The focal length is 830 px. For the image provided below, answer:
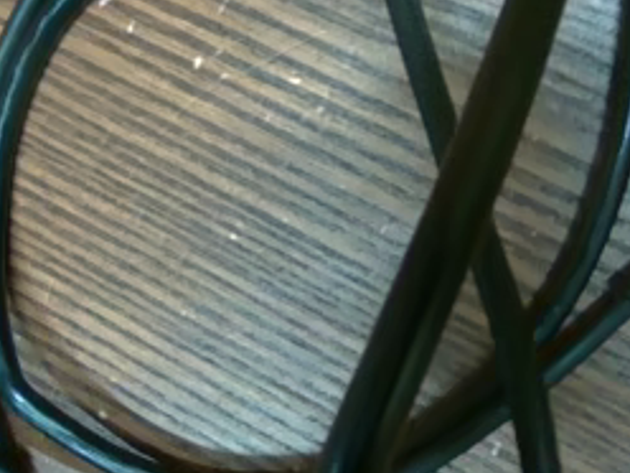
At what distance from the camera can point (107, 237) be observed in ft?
0.477

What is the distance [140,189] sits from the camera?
5.64 inches

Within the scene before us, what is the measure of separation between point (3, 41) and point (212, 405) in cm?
7.4

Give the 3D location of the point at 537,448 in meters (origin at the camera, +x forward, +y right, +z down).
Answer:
(0.127, 0.034, 0.033)

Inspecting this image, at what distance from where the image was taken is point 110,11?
142 mm

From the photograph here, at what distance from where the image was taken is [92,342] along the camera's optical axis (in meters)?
0.148

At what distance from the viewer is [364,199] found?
0.134 meters

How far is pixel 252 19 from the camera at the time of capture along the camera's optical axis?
136 millimetres

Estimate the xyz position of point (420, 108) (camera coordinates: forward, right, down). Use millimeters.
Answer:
(130, 16, -20)

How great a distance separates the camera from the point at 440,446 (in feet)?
0.432

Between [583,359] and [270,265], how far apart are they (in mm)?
52

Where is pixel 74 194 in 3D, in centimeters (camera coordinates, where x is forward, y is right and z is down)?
(14.6, -4.3, -0.7)

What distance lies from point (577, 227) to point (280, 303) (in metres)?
0.049

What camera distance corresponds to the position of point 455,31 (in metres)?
0.129

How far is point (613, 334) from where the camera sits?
127 mm

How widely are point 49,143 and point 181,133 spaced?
25 millimetres

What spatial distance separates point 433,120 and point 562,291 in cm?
3.3

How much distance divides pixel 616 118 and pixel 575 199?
0.043ft
